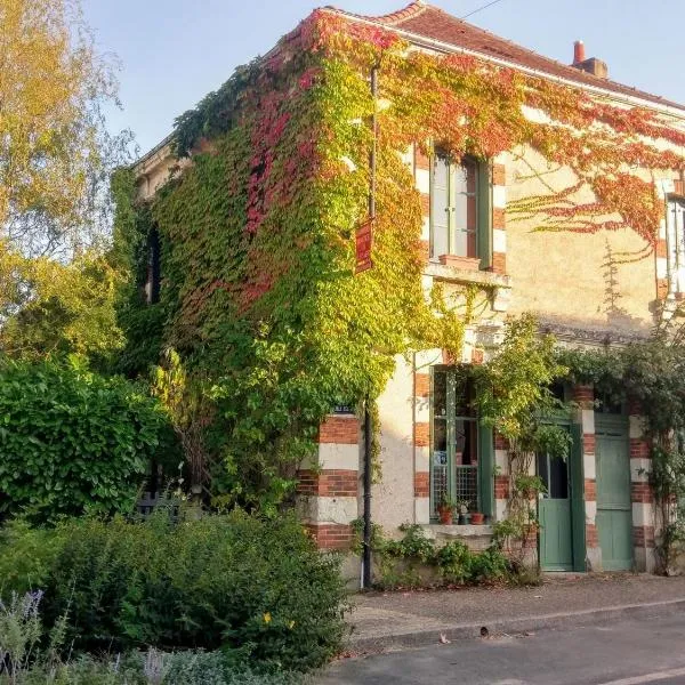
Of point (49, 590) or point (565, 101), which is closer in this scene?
point (49, 590)

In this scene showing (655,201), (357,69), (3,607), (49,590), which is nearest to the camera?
(3,607)

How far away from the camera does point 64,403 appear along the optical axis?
1023 cm

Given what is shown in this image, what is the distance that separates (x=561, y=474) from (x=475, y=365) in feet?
7.62

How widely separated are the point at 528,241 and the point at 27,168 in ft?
26.2

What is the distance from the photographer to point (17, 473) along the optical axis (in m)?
9.85

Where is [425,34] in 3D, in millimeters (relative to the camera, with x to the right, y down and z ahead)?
(1190, -4425, 12992)

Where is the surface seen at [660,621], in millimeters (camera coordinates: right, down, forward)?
(3343, 2935, 9500)

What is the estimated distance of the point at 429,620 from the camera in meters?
8.57

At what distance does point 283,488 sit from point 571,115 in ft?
23.4

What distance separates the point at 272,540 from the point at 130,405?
12.7ft

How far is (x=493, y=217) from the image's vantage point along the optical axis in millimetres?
12375

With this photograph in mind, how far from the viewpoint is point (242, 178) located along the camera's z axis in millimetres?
12648

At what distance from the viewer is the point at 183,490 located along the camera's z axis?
11633mm

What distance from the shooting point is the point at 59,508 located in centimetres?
1006

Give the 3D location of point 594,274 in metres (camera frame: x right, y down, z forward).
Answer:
(3.68, -0.99, 13.21)

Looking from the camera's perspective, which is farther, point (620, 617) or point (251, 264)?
point (251, 264)

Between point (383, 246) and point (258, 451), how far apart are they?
292 cm

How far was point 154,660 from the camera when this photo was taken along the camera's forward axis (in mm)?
5422

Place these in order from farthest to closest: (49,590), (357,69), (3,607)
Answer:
(357,69), (49,590), (3,607)

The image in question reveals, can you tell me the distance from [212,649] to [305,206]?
609 cm

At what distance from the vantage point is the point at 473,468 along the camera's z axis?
1198cm

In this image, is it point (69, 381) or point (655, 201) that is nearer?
point (69, 381)
